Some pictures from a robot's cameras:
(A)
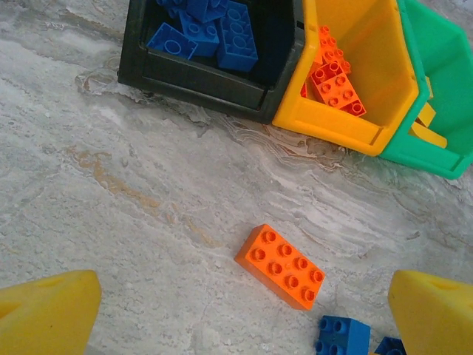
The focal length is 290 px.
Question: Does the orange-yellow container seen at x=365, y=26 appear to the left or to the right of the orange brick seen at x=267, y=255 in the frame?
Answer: right

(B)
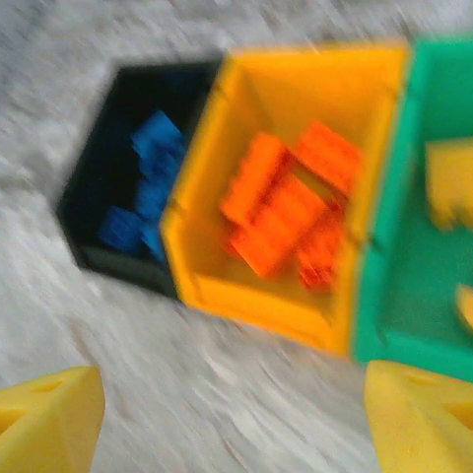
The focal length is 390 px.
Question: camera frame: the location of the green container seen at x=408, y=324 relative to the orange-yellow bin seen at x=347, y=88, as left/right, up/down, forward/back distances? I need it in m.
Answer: right by 0.033 meters, then down by 0.152 meters, then back by 0.016 meters

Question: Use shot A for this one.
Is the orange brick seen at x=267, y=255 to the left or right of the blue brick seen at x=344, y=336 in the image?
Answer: left

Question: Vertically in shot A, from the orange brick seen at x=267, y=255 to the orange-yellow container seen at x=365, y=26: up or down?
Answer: up

